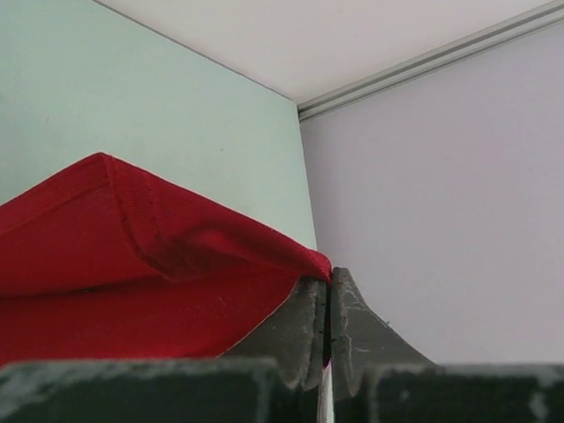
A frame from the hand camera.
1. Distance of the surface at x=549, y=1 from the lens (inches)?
29.7 in
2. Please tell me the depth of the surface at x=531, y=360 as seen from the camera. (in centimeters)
74.0 cm
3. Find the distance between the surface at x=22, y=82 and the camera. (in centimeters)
55.6 cm
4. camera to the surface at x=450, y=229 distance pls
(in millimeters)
842 mm
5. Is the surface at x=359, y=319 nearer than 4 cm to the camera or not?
No
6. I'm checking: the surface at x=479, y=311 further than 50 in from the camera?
No
